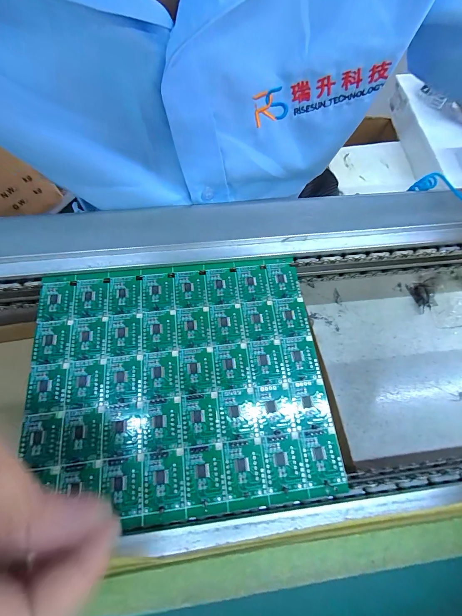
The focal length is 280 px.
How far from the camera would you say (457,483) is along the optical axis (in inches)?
6.16

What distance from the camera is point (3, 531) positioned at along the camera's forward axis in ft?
0.295

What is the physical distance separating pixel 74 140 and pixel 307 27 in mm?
148

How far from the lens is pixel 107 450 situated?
15.5 cm

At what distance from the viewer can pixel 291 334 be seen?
184 mm

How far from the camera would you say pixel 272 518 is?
14.3 centimetres

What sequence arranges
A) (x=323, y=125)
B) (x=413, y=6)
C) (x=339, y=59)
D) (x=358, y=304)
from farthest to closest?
(x=358, y=304) → (x=323, y=125) → (x=339, y=59) → (x=413, y=6)

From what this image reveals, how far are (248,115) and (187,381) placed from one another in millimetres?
173

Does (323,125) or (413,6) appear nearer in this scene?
(413,6)

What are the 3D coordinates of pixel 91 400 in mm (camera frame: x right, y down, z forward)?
(-81, 54, 164)

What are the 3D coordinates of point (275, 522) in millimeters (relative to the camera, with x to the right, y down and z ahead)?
(22, 108, 141)

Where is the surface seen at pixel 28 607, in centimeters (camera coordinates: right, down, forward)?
(-5.4, 8.1, 7.6)

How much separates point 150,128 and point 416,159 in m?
0.597

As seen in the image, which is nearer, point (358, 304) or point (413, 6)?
point (413, 6)

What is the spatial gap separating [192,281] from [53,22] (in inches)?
5.81

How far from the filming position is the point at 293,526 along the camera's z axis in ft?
0.460

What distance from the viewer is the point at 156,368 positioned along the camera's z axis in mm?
172

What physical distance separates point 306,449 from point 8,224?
0.798ft

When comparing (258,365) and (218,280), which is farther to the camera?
(218,280)

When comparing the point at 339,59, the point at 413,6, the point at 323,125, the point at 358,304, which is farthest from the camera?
the point at 358,304

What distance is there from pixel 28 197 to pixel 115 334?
0.955 metres

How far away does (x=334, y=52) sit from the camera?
16.1 cm

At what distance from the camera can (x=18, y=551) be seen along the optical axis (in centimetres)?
9.1
